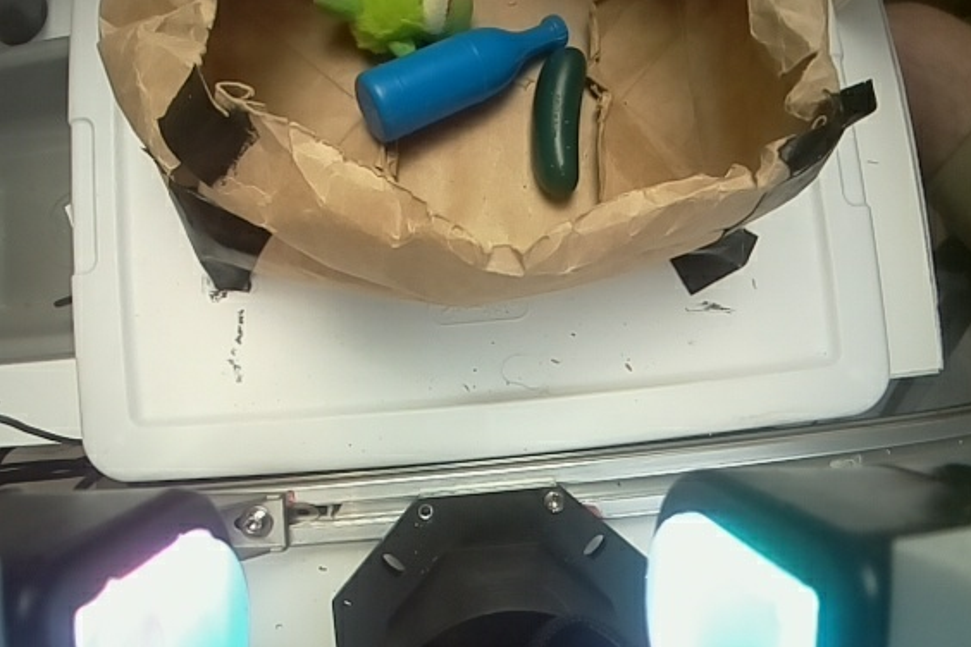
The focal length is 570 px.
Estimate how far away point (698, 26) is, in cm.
27.6
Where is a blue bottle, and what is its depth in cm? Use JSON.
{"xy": [448, 76], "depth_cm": 25.5}
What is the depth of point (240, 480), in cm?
27.8
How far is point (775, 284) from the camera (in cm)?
27.3
